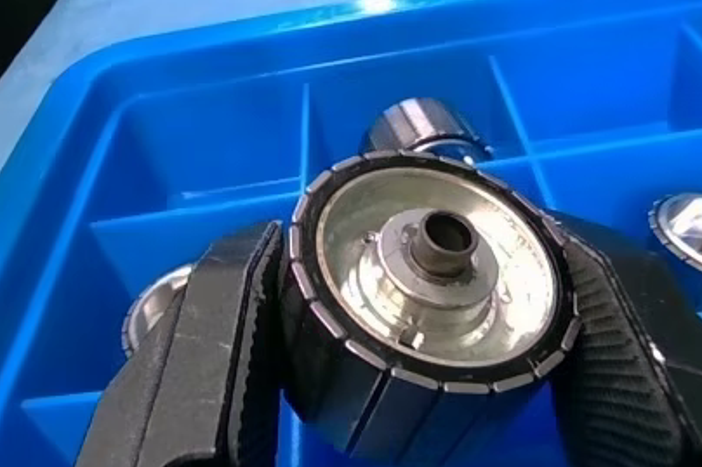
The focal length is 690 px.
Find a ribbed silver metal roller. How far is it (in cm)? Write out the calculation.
Location: (431, 306)
Endpoints: (282, 310), (576, 310)
Size in the image = 576 − 282 = 294 px
Actual size ≈ 3.4 cm
Distance = focal length × actual size / size in the image = 690 × 3.4 / 294 = 8.0 cm
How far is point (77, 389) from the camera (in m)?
0.143
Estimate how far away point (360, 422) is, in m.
0.077
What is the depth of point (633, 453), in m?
0.065
